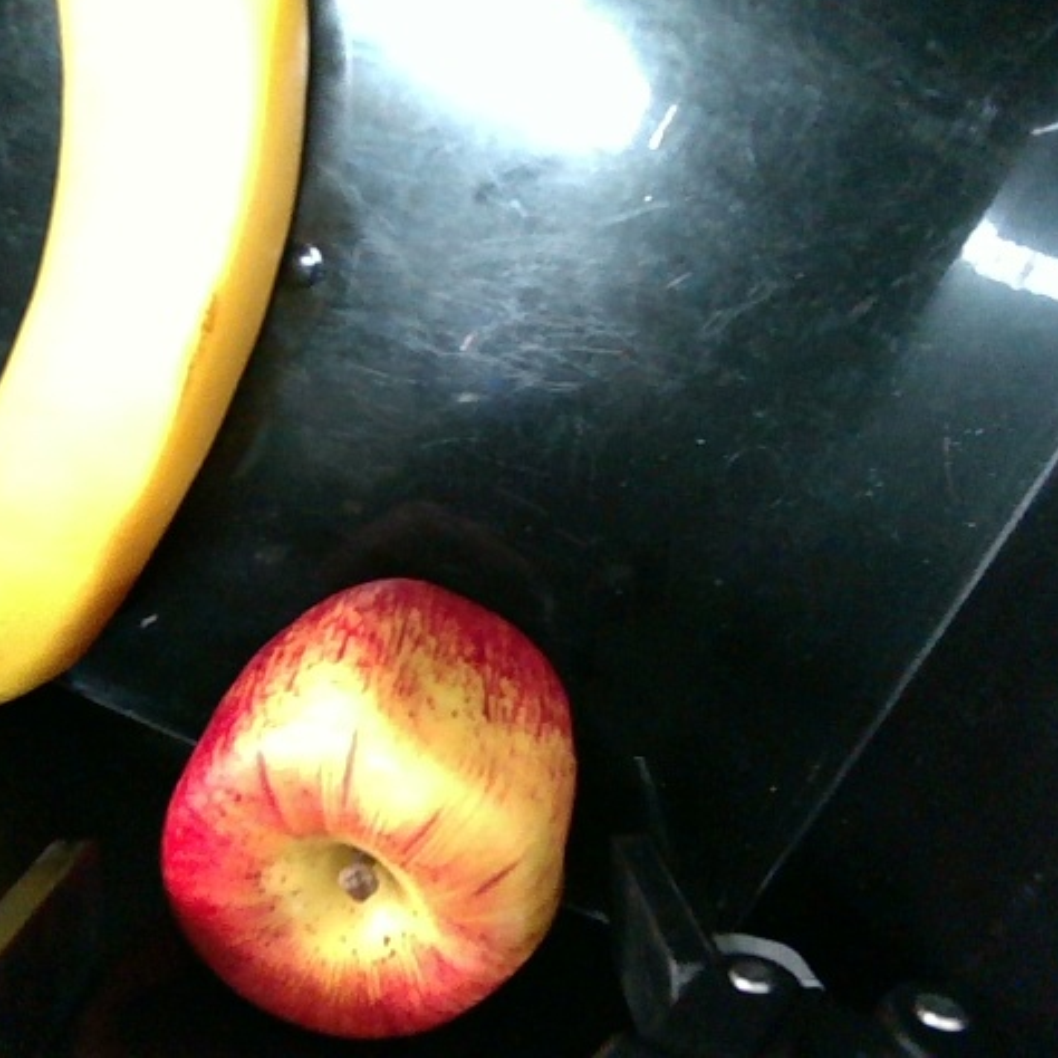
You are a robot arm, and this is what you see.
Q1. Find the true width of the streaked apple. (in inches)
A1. 2.6 inches.

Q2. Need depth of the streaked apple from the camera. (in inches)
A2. 5.2 inches.

